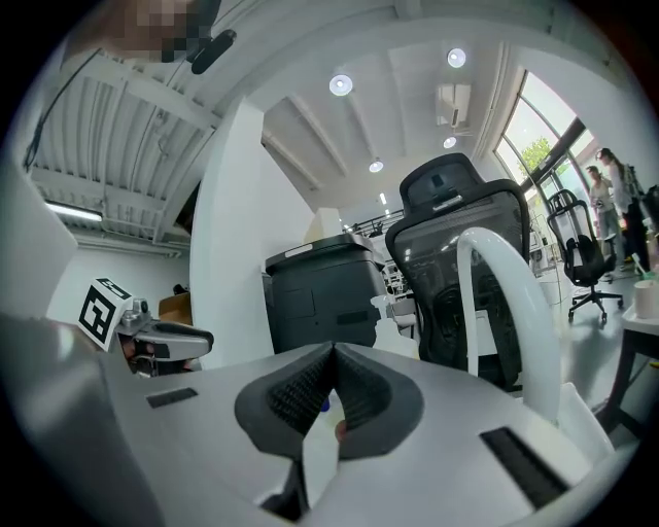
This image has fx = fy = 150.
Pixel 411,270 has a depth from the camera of 56.6 centimetres.
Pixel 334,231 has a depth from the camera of 191.2 centimetres.
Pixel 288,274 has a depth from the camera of 70.3 centimetres.
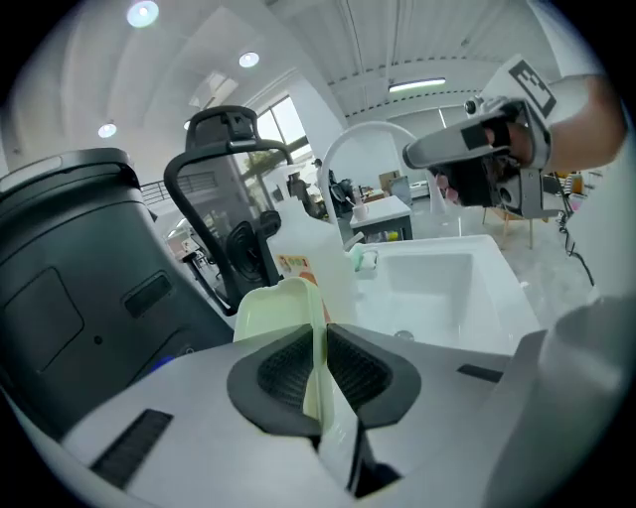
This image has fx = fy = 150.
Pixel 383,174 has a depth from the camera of 398.1 centimetres.
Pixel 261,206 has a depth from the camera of 60.1 centimetres.
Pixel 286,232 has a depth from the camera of 20.5 centimetres.
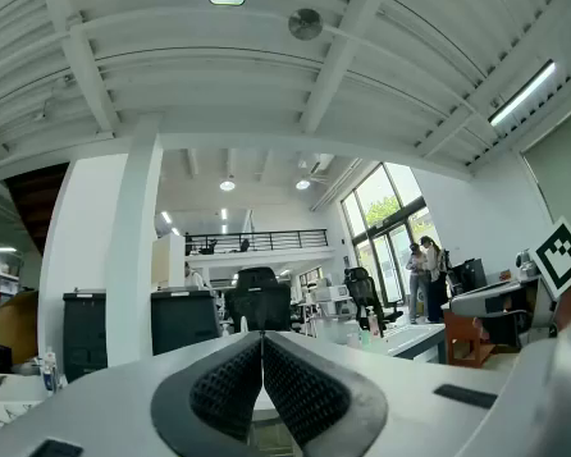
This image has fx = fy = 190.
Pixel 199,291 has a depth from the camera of 130.1 centimetres.
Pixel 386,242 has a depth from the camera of 638.8 centimetres.
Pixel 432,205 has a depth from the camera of 435.6 centimetres.
